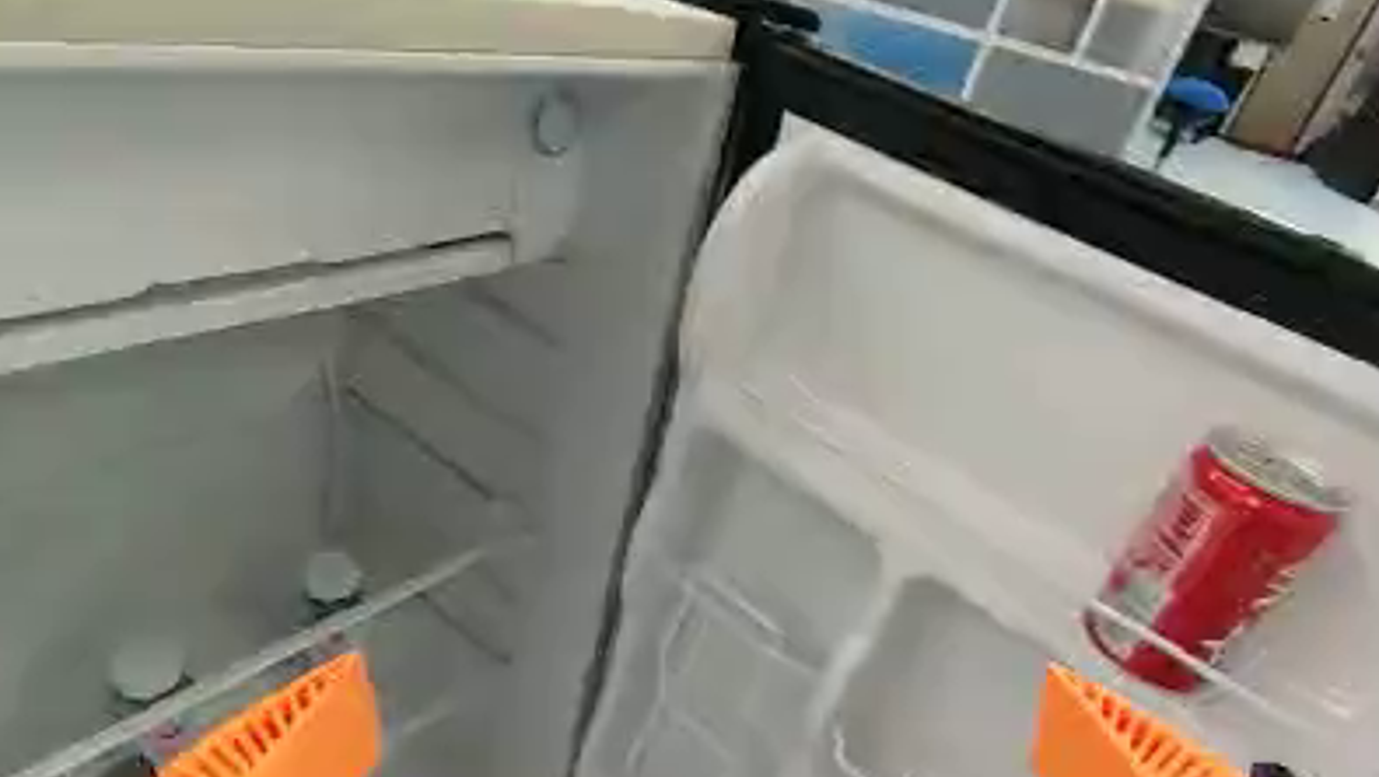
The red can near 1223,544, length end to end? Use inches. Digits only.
4.1
